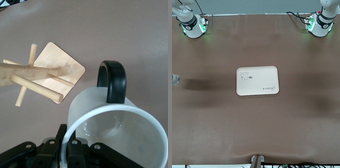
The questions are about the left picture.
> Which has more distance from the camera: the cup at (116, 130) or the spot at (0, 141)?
The spot at (0, 141)
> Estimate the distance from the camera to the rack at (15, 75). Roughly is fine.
Approximately 0.17 m
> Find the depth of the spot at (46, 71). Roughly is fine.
Approximately 0.33 m
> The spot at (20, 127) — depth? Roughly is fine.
Approximately 0.50 m
